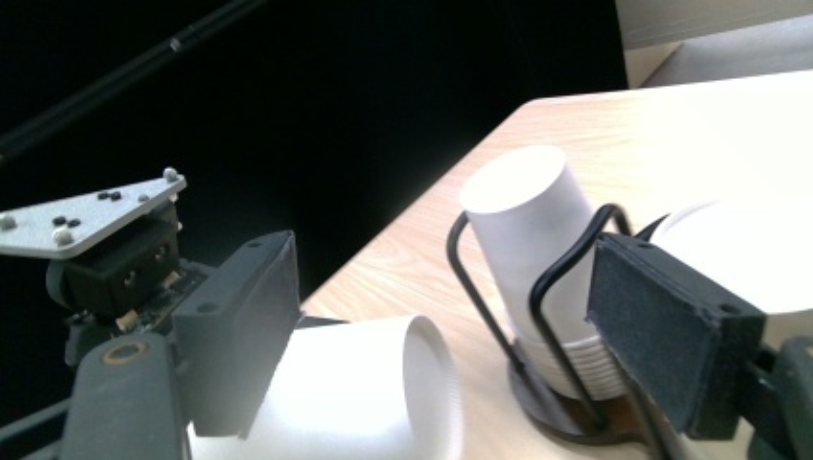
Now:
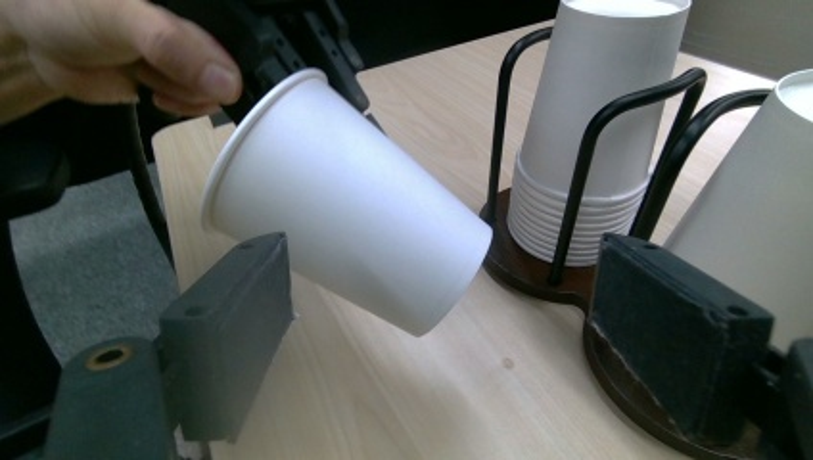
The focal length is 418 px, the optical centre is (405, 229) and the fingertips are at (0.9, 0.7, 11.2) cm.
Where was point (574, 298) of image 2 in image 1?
[631, 435]
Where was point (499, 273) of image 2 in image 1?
[548, 428]
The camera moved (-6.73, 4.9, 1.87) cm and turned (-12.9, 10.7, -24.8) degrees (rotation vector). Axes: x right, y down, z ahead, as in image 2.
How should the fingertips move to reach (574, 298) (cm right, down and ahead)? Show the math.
In image 1: (631, 435)
Lens distortion: small
Without the rotation = (631, 435) rotated by (12.9, -10.7, 24.8) degrees = (454, 370)
Disparity in x = 454 - 574 = -120 px
Pixels from centre = 454 - 405 = 49 px
Depth = (focal length * move right - pixels from centre * move ahead) / disparity = (418 * (-6.73) - 49 * 1.87) / (-120) = (-2813.14 - 91.63) / (-120) = -2904.77 / (-120) = 24.2 cm
Right of the camera = (x - centre x) * depth / focal length = (574 - 405) * 24.2 / 418 = 9.8 cm
Down from the camera = (y - centre y) * depth / focal length = (298 - 229) * 24.2 / 418 = 4.0 cm
From the fingertips = (right, down, depth) - fingertips = (9.8, 4.0, 24.2) - (0.9, 0.7, 11.2) = (8.9, 3.3, 13.0) cm
If I closed now, would that point be between the fingertips? no
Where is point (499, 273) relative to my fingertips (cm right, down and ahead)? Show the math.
In image 1: (548, 428)
Lens distortion: small
Without the rotation = (548, 428) rotated by (12.9, -10.7, 24.8) degrees = (393, 341)
Disparity in x = 393 - 499 = -106 px
Pixels from centre = 393 - 405 = -12 px
Depth = (focal length * move right - pixels from centre * move ahead) / disparity = (418 * (-6.73) - (-12) * 1.87) / (-106) = (-2813.14 - (-22.44)) / (-106) = -2790.7 / (-106) = 26.3 cm
Right of the camera = (x - centre x) * depth / focal length = (499 - 405) * 26.3 / 418 = 5.9 cm
Down from the camera = (y - centre y) * depth / focal length = (273 - 229) * 26.3 / 418 = 2.8 cm
From the fingertips = (right, down, depth) - fingertips = (5.9, 2.8, 26.3) - (0.9, 0.7, 11.2) = (5.0, 2.1, 15.1) cm
If I closed now, would that point be between the fingertips? no
